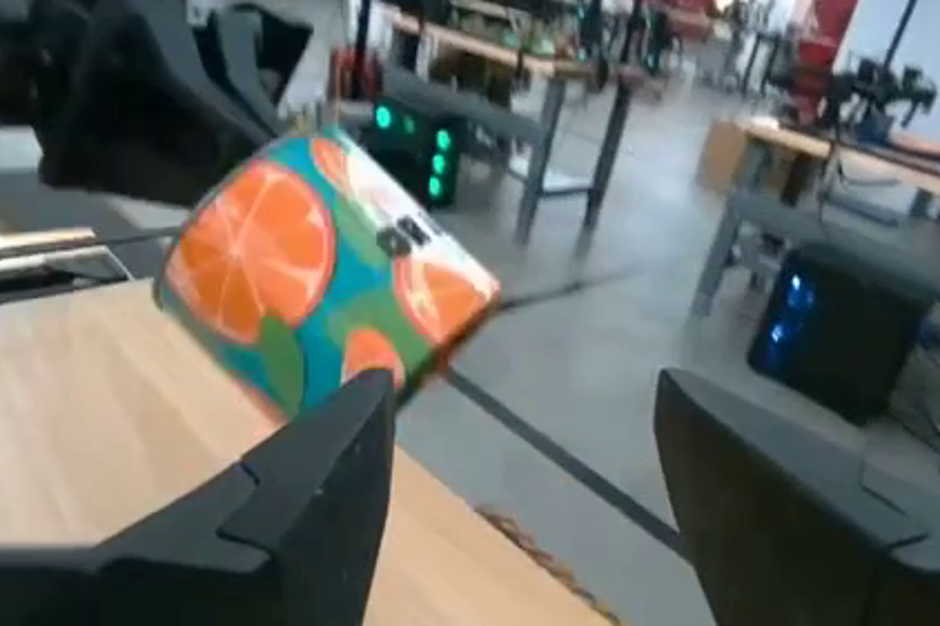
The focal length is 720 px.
**Is the gripper going to be short of the label at pixel (x=319, y=288) even after moving 3cm in the direction it points?
Options: No | Yes**
Yes

**side-to-side offset of the label at pixel (x=319, y=288) from fingertips
Options: 4.1cm right | 4.1cm left**
4.1cm left

**wrist view, how much up or down to line the jaws with the label at pixel (x=319, y=288) (cm)?**
0.2cm up.

